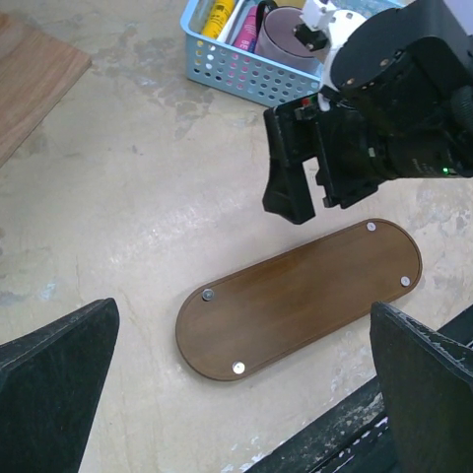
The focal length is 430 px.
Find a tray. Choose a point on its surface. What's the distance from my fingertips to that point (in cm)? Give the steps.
Where the fingertips would meet: pixel (242, 308), depth ~ 14.8 cm
Tray: pixel (304, 297), depth ~ 46.4 cm
Ahead = object depth - fingertip depth = 46.4 - 14.8 = 31.6 cm
Right of the fingertips ~ 5.1 cm
Down from the fingertips ~ 3.9 cm
Distance = sqrt(ahead**2 + right**2 + down**2) = sqrt(31.6**2 + 5.1**2 + 3.9**2) = 32.2 cm
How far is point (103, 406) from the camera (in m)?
0.398
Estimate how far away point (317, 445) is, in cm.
43.3
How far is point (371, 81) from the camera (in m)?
0.235
